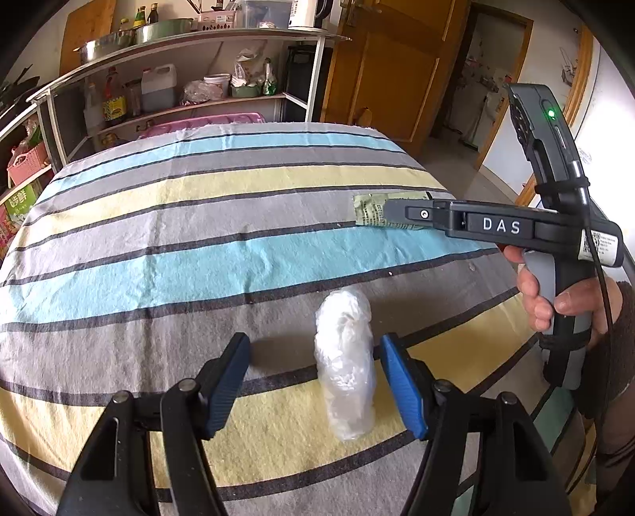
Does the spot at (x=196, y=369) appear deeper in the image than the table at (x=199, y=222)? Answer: No.
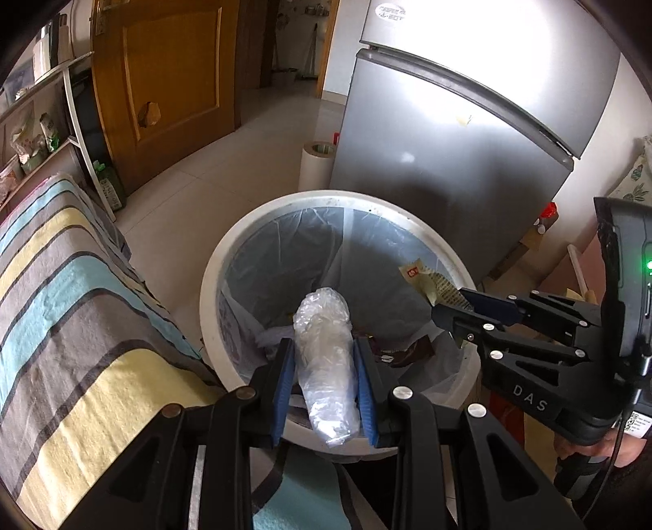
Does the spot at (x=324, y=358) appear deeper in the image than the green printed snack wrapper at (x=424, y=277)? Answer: No.
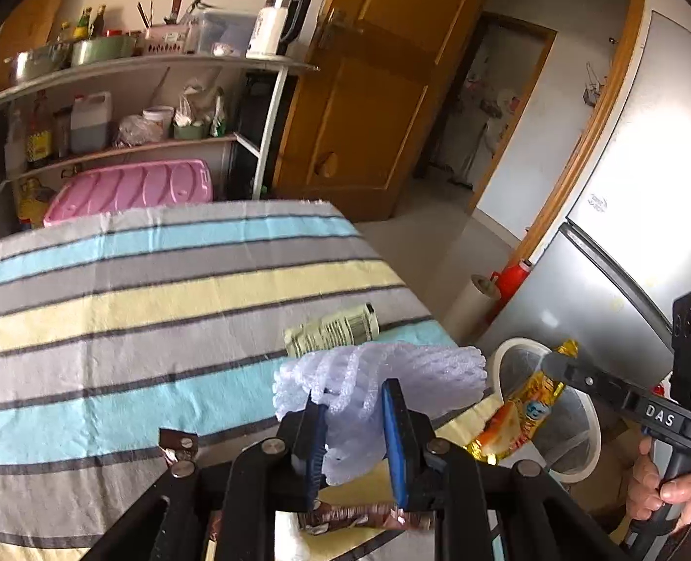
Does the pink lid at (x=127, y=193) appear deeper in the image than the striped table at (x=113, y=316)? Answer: Yes.
